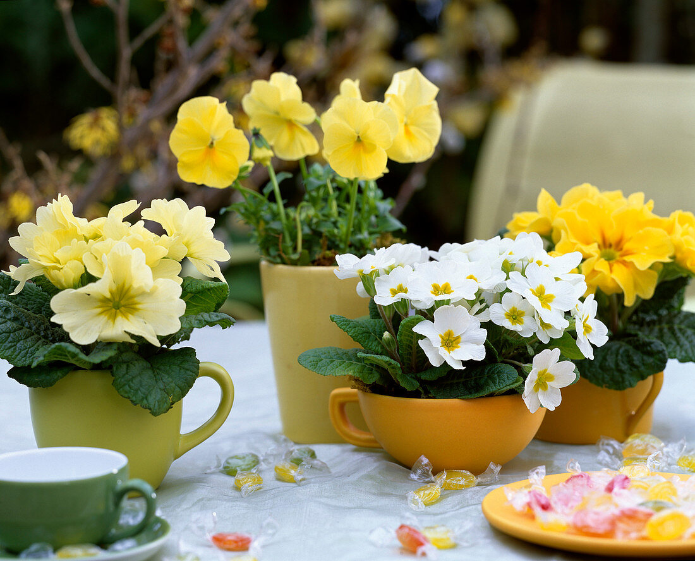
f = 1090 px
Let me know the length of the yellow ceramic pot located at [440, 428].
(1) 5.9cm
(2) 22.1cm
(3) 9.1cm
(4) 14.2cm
(4)

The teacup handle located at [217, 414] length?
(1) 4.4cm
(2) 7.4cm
(2)

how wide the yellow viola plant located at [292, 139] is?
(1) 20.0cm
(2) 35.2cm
(1)

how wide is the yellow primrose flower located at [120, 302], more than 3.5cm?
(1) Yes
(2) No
(1)

